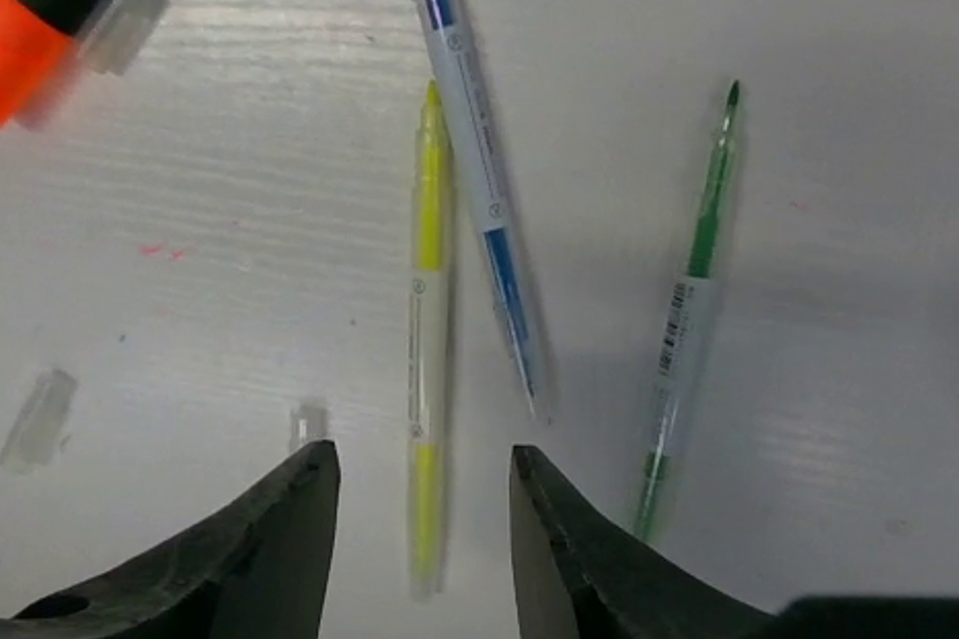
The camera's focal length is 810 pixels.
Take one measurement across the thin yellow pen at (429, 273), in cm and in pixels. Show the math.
True span ≈ 14.7 cm
Edges: (423, 598), (434, 85)
Apparent span = sqrt((434 - 423)^2 + (598 - 85)^2) = 513 px
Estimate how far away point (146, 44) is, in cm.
20.1
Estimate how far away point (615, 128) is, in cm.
19.5
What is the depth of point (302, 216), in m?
0.211
